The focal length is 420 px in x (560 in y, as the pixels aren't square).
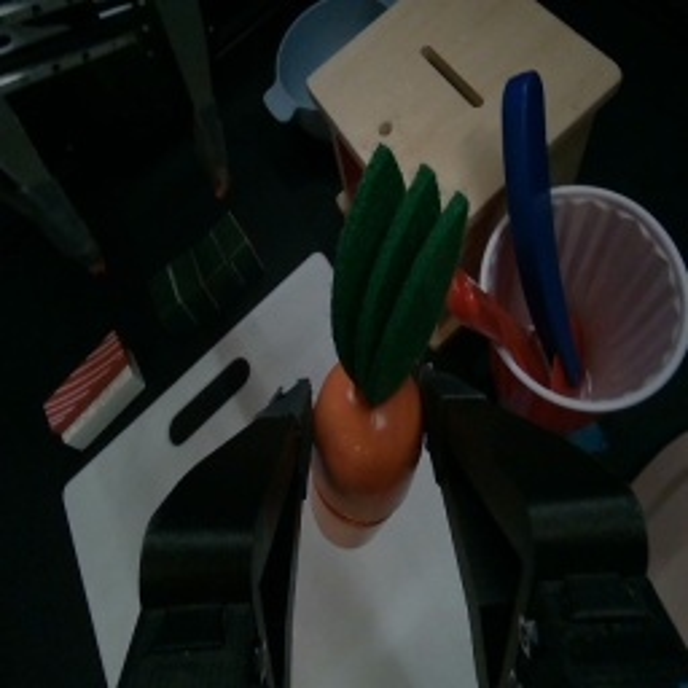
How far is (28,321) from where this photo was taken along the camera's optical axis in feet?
1.450

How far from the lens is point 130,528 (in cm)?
33.5

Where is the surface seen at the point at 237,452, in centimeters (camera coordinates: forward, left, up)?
(9.5, 2.4, -1.9)

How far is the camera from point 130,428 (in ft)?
1.207

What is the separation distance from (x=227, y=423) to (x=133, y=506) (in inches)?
3.57

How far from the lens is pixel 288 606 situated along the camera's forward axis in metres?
0.104

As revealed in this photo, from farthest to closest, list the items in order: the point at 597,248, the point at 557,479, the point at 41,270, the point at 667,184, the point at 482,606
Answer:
1. the point at 41,270
2. the point at 667,184
3. the point at 597,248
4. the point at 482,606
5. the point at 557,479

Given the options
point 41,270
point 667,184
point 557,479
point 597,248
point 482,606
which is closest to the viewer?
point 557,479

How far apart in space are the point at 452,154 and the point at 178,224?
0.304 meters

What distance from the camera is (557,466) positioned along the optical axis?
0.083 metres

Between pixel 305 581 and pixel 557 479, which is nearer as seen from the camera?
pixel 557 479

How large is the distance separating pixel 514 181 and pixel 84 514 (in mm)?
372

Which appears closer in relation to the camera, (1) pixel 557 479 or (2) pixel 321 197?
(1) pixel 557 479

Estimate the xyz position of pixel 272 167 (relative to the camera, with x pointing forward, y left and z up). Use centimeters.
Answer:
(44.2, 7.7, 13.7)

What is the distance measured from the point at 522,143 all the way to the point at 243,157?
333 millimetres

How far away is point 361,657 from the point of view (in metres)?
0.271

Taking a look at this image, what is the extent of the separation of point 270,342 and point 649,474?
0.942 ft

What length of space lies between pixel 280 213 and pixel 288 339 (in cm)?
10.8

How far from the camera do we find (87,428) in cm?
36.3

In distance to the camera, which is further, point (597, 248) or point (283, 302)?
point (283, 302)

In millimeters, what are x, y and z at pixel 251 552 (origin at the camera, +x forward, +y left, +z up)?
(71, 16, -27)

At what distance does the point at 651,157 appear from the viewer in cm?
35.4

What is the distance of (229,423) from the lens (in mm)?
349
